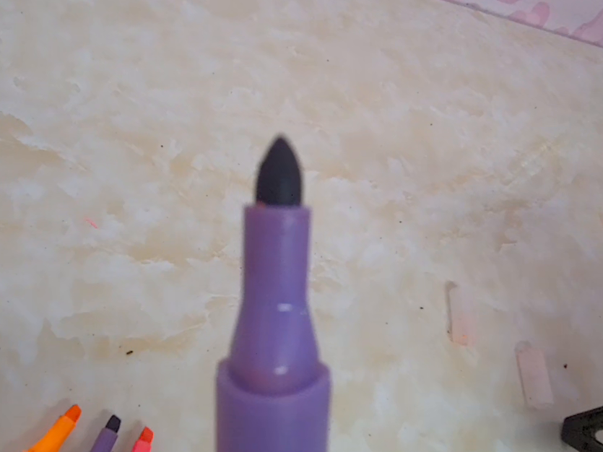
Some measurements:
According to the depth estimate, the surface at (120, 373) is 8.8 inches from the camera.
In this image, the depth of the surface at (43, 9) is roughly 12.8 inches.
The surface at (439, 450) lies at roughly 10.8 inches from the camera.
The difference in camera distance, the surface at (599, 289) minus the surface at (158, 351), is 6.9 inches.
